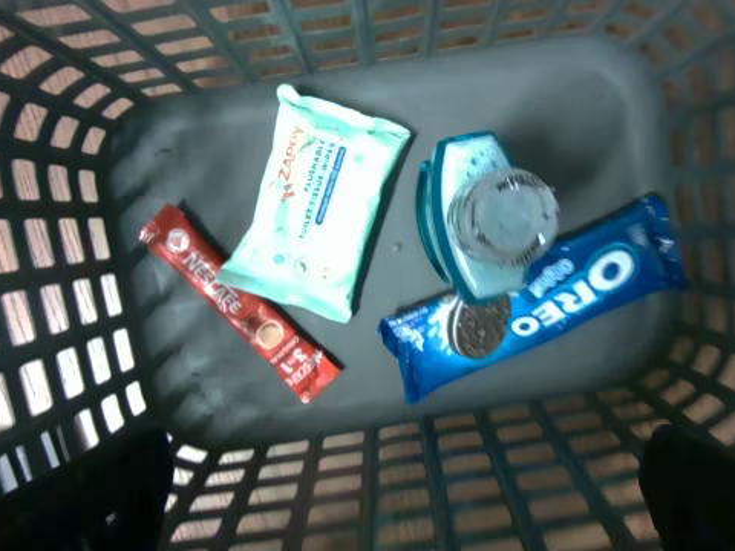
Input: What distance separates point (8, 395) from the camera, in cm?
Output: 23.8
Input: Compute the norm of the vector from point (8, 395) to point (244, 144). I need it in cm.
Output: 18.7
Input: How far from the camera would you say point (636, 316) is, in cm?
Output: 32.4
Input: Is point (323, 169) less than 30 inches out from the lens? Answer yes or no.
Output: yes
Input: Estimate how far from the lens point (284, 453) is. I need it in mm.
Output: 319
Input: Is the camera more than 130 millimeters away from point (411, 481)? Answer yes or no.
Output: yes
